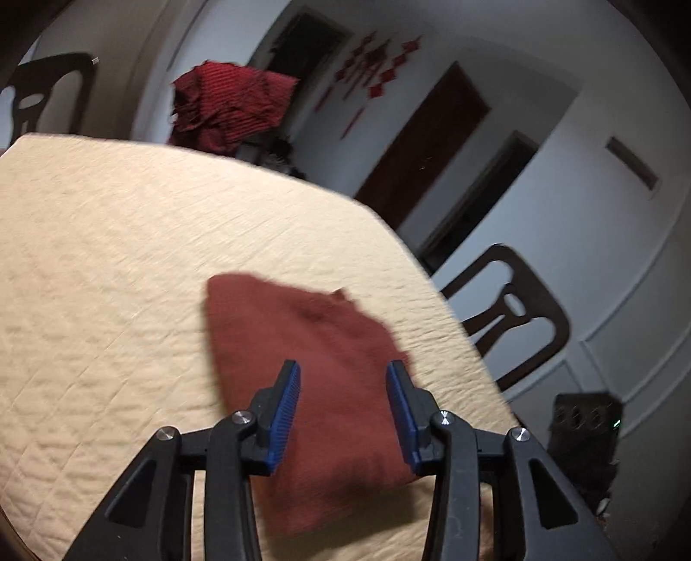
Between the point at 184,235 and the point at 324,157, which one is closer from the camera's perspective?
the point at 184,235

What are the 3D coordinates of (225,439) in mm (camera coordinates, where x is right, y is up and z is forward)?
(-31, -39, 60)

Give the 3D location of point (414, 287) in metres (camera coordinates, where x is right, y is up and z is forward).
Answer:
(0.137, 0.016, 0.474)

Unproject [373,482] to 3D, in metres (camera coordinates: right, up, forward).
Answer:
(0.019, -0.105, 0.123)

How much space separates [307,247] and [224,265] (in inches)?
5.29

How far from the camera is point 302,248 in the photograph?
0.358m

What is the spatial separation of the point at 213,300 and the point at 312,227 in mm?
267

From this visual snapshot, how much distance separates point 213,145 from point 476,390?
1.024 meters

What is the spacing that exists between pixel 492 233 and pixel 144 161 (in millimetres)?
1477

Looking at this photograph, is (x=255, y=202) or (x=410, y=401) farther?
(x=255, y=202)

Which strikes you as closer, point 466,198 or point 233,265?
point 233,265

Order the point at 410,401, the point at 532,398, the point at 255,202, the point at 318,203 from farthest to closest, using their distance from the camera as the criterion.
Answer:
1. the point at 532,398
2. the point at 318,203
3. the point at 255,202
4. the point at 410,401

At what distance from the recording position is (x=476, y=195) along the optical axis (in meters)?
2.507

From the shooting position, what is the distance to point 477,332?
0.724 metres

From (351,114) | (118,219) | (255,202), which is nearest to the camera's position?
(118,219)

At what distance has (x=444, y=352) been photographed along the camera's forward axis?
0.373m

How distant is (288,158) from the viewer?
297.9 cm

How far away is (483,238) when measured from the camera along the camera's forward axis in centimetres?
128.3

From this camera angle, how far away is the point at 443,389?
1.013 feet

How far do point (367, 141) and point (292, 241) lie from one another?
2.329m

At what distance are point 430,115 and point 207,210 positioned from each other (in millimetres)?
2463

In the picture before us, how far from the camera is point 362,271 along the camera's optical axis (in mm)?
406

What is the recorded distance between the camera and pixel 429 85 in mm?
1671
